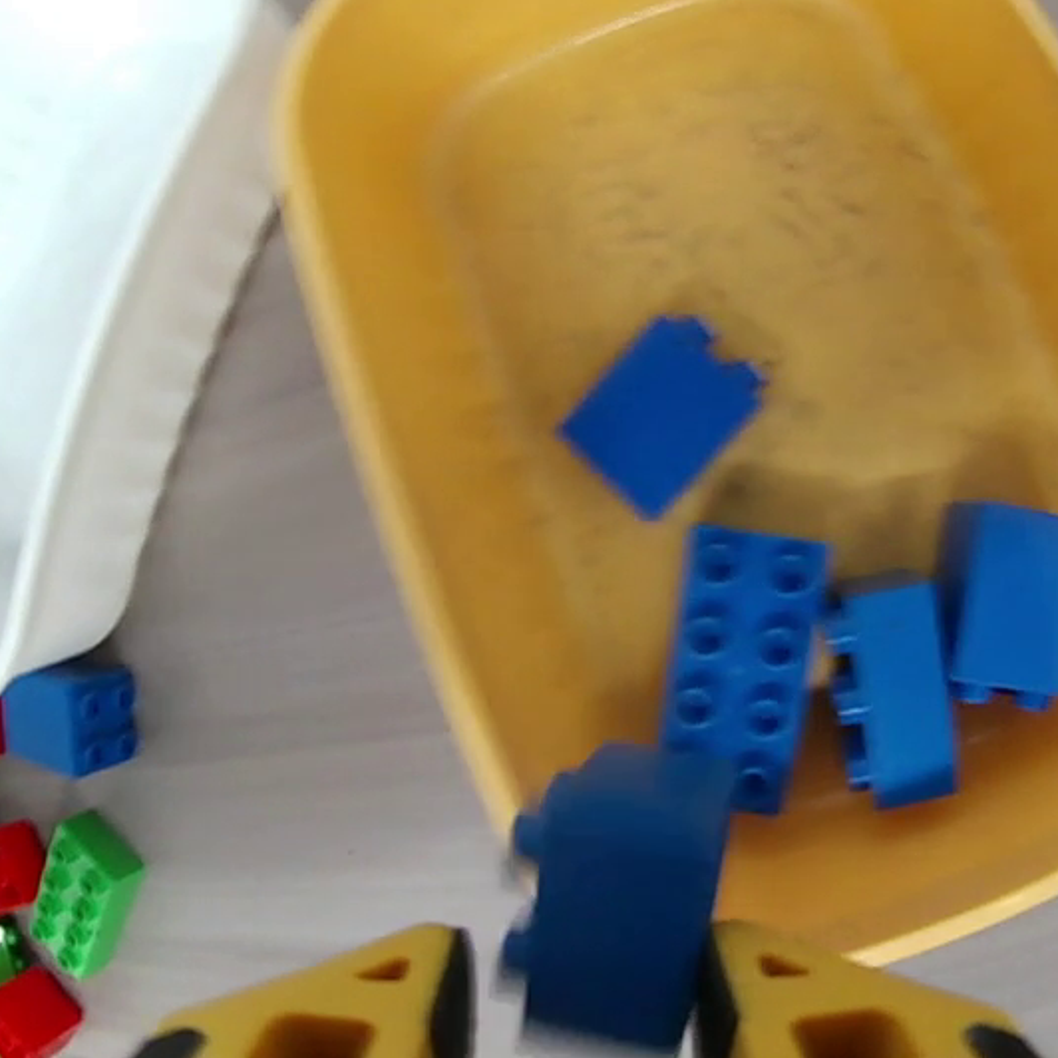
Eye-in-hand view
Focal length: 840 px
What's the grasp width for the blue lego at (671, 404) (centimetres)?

Looks like 3.8 centimetres.

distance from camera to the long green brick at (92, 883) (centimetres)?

Roughly 22.6 centimetres from the viewpoint.

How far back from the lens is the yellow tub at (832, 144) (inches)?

The yellow tub at (832, 144) sits about 7.6 inches away.

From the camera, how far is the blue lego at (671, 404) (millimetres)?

190 millimetres from the camera.

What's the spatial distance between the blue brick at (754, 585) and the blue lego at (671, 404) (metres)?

They're about 0.045 metres apart.

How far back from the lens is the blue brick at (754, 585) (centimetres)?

I'd say 18.3 centimetres.

